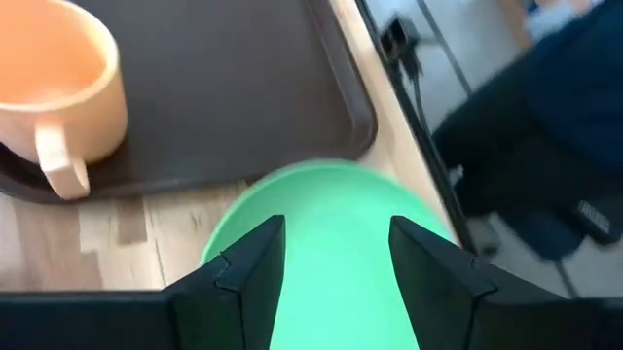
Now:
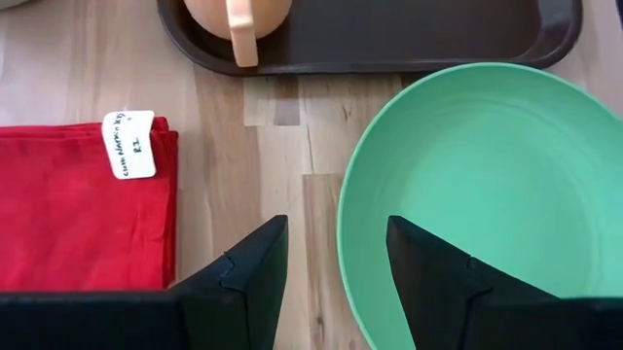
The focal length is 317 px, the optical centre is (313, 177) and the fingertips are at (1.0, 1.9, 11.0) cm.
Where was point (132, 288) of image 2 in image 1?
out of view
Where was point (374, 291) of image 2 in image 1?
out of view
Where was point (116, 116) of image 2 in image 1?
out of view
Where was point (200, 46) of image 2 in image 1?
[23, 181]
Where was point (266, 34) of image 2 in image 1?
[102, 157]
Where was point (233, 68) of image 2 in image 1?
[61, 200]
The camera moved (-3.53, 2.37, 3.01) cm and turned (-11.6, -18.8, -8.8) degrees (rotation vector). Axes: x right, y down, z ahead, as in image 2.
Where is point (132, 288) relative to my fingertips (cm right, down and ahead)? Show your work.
Same point in image 1: out of view, so can't triangulate
Estimated depth ≈ 20.9 cm
Right of the camera ≈ -12.1 cm
Down from the camera ≈ 7.4 cm
From the fingertips = (right, down, depth) − fingertips = (-12.1, 7.4, 20.9) − (1.0, 1.9, 11.0) = (-13.1, 5.5, 9.9) cm
Between the fingers? no
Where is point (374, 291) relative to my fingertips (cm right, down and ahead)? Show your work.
Same point in image 1: out of view, so can't triangulate
Estimated depth ≈ 20.6 cm
Right of the camera = (x − centre x) × depth / focal length = (374 − 313) × 20.6 / 317 = 4.0 cm
Down from the camera = (y − centre y) × depth / focal length = (291 − 177) × 20.6 / 317 = 7.4 cm
From the fingertips = (right, down, depth) − fingertips = (4.0, 7.4, 20.6) − (1.0, 1.9, 11.0) = (3.0, 5.5, 9.6) cm
Between the fingers? no
